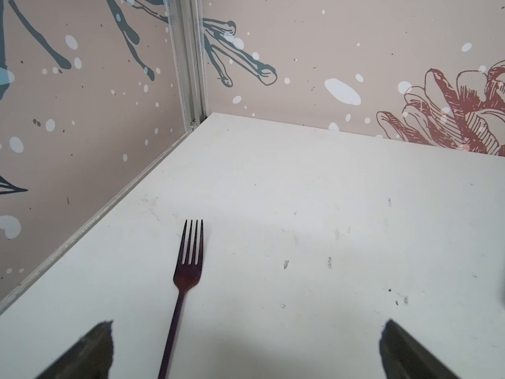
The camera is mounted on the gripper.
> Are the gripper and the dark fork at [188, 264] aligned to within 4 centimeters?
no
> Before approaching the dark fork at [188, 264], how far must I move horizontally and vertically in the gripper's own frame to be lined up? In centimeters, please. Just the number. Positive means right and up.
[-5.5, -8.8]
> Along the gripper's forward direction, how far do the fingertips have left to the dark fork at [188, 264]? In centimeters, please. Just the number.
12.7
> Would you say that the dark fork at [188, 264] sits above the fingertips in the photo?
yes
